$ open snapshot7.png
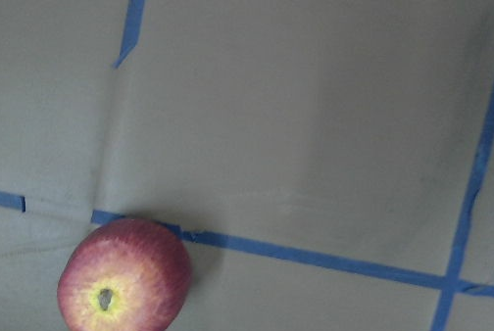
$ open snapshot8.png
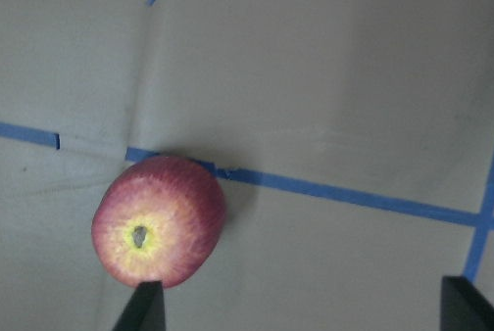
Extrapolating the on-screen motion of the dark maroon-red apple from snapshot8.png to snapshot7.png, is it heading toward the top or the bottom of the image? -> The bottom
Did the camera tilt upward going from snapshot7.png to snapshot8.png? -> No
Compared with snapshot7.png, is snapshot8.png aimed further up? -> No
